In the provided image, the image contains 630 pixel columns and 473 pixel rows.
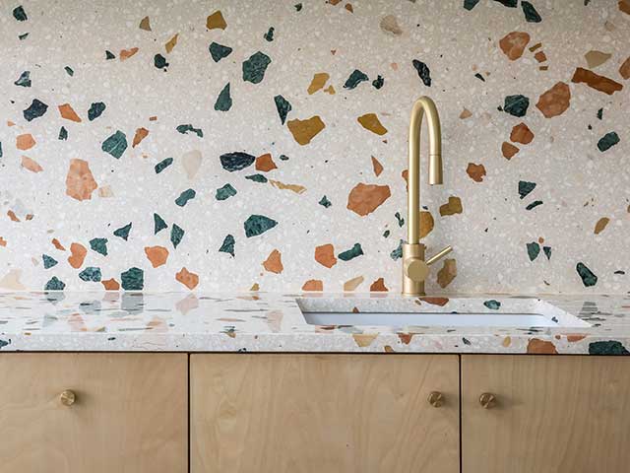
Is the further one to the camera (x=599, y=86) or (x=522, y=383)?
(x=599, y=86)

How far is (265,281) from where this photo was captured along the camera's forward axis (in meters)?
1.83

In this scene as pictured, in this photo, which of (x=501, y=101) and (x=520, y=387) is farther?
(x=501, y=101)

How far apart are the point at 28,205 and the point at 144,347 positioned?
73 centimetres

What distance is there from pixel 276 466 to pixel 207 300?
52 cm

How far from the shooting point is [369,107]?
180 centimetres

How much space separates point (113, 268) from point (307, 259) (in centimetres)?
46

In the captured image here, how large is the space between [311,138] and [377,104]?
0.17 metres

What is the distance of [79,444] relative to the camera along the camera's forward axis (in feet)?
4.13

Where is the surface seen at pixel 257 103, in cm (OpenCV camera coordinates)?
(-13, -31, 180)

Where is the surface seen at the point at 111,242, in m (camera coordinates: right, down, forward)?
(-0.48, 0.02, 1.82)

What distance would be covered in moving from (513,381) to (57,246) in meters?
1.11

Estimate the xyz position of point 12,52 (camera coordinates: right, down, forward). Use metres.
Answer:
(-0.70, -0.42, 1.79)

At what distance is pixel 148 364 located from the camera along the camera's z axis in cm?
125

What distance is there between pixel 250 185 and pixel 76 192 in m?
0.41

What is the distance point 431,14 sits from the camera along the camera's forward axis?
5.88 ft

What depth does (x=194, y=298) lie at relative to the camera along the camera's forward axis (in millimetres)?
1722

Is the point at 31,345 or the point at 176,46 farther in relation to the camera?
the point at 176,46

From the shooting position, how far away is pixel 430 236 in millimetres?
1821

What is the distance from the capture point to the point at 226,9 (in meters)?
1.79

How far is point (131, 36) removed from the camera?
1792 millimetres
